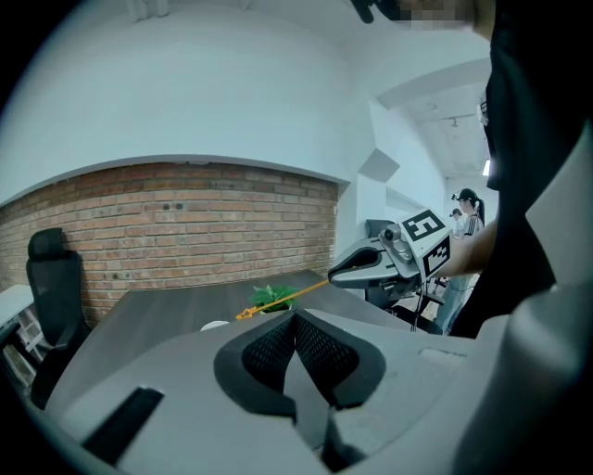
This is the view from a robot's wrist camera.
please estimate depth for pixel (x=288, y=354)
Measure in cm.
8.9cm.

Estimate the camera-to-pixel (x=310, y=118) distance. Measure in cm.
71.0cm.

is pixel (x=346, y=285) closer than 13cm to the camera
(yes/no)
No.

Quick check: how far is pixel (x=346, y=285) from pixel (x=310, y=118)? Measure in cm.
95.4cm.

